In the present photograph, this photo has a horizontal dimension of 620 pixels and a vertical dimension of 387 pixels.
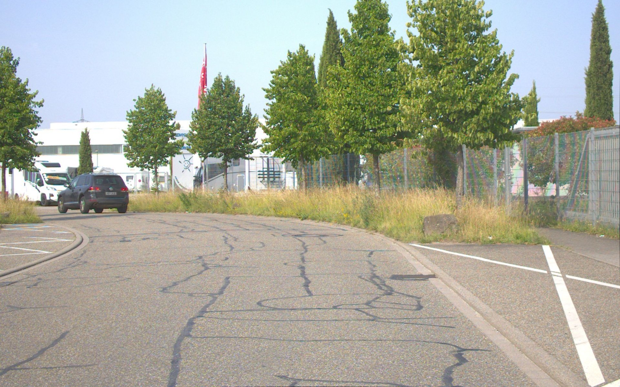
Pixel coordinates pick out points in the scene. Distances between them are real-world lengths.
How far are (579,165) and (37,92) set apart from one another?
800 inches

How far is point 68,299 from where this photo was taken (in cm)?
1333

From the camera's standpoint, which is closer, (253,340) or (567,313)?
(253,340)

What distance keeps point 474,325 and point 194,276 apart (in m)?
5.75

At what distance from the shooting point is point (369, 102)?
2970 centimetres

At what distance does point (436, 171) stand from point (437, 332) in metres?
25.9

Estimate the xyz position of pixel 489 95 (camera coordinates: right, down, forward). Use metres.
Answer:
(3.63, -1.87, 22.09)

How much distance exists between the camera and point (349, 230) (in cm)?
2708

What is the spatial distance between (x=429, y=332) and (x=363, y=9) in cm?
2086

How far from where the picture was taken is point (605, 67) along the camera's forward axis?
141 ft

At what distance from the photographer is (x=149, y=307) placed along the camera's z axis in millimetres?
12354

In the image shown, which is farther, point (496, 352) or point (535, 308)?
point (535, 308)

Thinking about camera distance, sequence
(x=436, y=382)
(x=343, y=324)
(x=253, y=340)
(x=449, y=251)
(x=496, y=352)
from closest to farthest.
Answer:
(x=436, y=382), (x=496, y=352), (x=253, y=340), (x=343, y=324), (x=449, y=251)

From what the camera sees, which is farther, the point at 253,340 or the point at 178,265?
the point at 178,265

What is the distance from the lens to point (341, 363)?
8742 millimetres

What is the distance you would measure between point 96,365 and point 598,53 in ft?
122

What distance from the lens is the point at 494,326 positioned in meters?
10.9

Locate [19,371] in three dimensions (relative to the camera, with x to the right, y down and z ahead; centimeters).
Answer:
(-222, 139, 852)

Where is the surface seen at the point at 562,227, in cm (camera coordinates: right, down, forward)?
(551, 82, 2398)

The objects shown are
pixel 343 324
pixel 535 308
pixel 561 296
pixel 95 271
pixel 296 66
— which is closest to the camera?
pixel 343 324

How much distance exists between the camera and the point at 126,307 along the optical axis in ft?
40.6

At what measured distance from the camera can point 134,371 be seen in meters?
8.41

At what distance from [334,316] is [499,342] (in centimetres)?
218
